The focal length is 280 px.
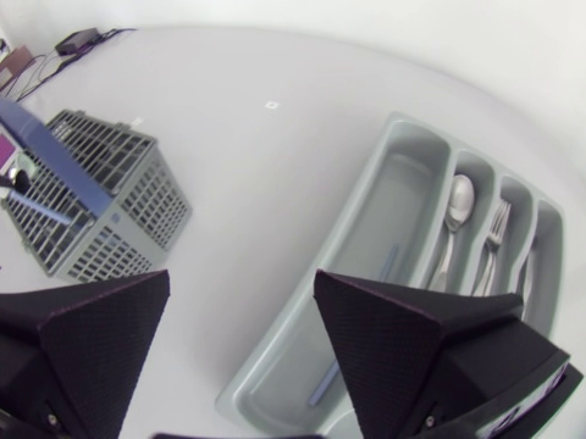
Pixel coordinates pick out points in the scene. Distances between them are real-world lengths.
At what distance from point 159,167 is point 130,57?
586 mm

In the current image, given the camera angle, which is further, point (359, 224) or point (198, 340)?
point (359, 224)

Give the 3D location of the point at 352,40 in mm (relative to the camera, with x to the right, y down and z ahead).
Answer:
(144, -377, 500)

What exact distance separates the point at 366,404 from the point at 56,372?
0.273 ft

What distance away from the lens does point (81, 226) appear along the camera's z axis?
0.168 meters

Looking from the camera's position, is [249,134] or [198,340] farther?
[249,134]

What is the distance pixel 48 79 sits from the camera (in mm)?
595

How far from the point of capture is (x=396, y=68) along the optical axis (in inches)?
17.67

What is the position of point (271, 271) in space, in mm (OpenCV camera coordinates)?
(-21, 52, 276)

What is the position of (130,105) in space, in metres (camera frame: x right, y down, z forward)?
(-0.304, -0.219, 0.431)

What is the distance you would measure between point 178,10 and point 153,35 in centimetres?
11.2

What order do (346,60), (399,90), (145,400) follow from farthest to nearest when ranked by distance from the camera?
(346,60) > (399,90) > (145,400)

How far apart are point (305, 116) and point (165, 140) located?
21.3 cm

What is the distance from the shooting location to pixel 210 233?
29.8 centimetres

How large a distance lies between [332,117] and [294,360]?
0.316 m

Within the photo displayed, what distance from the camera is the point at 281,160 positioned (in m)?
0.344

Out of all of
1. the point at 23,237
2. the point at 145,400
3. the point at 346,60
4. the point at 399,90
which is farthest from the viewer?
the point at 346,60

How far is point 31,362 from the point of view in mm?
25

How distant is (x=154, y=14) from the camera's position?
0.607 meters

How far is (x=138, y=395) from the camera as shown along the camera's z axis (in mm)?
208

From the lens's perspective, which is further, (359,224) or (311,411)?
(359,224)

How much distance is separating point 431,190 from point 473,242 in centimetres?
7.8

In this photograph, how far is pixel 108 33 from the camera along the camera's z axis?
667 millimetres
